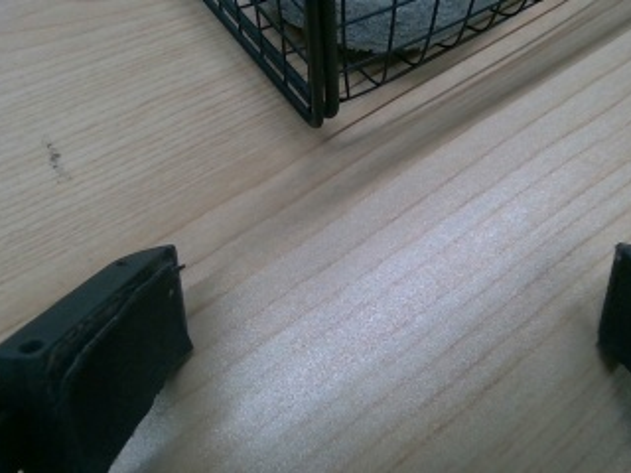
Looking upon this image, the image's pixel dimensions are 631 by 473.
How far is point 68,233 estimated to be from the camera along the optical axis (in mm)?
118

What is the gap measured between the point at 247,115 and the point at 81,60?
6.3 centimetres

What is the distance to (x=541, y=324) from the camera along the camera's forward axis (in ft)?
0.32

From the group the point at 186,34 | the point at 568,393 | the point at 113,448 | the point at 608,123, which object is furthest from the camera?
the point at 186,34

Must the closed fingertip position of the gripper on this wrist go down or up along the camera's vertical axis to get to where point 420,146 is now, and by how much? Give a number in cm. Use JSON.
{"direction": "up", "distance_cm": 3.4}

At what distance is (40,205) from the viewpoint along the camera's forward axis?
123 millimetres

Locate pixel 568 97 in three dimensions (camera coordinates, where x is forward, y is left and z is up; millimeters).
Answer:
(127, -79, 43)

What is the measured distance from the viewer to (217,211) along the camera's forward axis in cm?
11.8

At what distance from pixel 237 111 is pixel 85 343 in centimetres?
8.9

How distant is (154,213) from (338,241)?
0.165ft

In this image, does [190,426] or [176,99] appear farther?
[176,99]

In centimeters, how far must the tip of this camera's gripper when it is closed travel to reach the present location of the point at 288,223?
2.7

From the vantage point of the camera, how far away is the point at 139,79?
0.466 ft

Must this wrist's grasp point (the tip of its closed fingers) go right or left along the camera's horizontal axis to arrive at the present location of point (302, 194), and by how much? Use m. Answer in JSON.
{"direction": "left", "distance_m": 0.021}

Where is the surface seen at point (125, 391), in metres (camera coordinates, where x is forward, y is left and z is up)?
(0.071, 0.030, -0.025)

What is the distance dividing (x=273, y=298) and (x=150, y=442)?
1.57 inches

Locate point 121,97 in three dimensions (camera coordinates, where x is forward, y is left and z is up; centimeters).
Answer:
(13.9, 6.1, 4.4)

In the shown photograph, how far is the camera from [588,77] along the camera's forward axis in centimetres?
13.0

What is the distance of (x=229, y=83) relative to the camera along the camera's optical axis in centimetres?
13.9

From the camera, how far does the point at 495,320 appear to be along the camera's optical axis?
0.324 ft

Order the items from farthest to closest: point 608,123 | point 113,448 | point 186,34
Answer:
point 186,34 > point 608,123 > point 113,448

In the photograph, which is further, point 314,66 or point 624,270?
point 314,66

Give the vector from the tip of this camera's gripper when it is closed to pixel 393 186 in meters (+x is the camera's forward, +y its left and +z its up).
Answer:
(0.005, -0.004, 0.021)

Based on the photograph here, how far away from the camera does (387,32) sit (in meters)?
0.13

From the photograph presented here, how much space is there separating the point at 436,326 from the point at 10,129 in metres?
0.14

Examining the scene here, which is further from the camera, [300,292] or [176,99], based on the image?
[176,99]

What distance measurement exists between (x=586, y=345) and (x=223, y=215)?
0.10 meters
